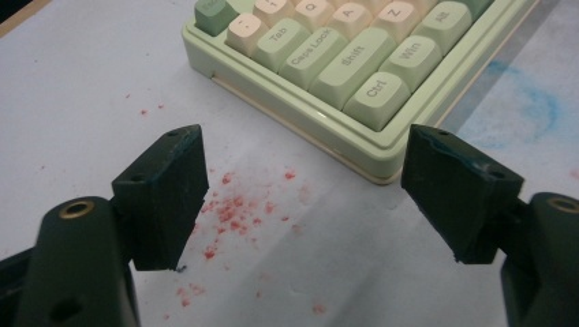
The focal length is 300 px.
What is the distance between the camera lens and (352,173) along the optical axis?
133 millimetres

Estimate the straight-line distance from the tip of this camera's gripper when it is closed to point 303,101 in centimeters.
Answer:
3.2

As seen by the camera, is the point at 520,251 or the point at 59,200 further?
the point at 59,200

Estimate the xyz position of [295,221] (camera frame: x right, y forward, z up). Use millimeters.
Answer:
(2, 129, -25)

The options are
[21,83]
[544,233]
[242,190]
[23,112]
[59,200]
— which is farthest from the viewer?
[21,83]

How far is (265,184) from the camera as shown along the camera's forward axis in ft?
0.464

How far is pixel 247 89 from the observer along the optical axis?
0.507 ft

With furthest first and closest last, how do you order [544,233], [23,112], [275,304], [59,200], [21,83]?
1. [21,83]
2. [23,112]
3. [59,200]
4. [275,304]
5. [544,233]

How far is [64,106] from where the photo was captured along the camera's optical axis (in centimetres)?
20.9

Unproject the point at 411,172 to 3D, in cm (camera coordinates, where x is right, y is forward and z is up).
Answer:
(4.1, 9.9, -0.3)

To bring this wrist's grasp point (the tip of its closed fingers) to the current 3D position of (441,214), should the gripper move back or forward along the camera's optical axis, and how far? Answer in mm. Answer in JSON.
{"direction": "back", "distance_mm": 21}

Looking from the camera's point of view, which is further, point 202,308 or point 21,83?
point 21,83

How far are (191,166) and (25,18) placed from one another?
0.375 meters

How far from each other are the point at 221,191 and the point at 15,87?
223mm

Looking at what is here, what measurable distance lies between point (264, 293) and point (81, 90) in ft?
0.661

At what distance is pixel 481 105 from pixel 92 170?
0.209 meters

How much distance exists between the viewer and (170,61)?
205mm

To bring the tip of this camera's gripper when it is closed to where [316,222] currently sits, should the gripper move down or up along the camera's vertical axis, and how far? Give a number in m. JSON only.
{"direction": "down", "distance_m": 0.030}

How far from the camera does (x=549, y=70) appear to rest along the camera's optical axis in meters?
0.133

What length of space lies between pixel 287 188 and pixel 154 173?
7.2 centimetres

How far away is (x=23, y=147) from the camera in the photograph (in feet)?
0.650

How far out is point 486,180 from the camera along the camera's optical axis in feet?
0.232

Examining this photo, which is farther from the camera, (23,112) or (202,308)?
(23,112)

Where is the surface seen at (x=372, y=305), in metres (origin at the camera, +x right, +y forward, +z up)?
(0.030, 0.107, -0.052)

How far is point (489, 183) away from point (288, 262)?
3.11 inches

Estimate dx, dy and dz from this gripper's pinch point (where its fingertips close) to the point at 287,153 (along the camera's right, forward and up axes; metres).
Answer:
(-0.006, 0.039, 0.001)

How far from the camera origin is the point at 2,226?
0.553 feet
